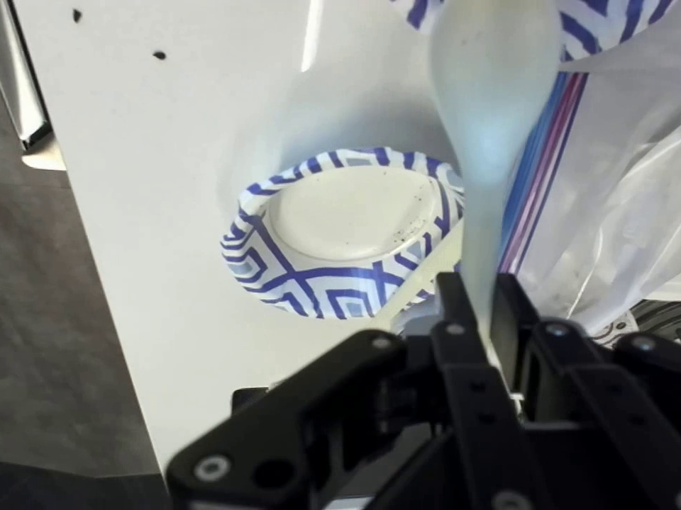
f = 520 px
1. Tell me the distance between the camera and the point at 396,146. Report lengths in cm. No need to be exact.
The depth is 28 cm.
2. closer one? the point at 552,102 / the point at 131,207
That's the point at 552,102.
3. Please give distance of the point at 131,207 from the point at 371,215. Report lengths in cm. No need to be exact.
Close to 14 cm.
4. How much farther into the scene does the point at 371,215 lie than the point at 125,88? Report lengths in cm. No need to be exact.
Roughly 8 cm farther from the camera.
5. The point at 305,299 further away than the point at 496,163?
Yep
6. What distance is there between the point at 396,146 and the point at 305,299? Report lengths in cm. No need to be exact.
My estimate is 12 cm.
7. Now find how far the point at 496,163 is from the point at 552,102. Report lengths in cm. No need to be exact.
Best guess: 10 cm.
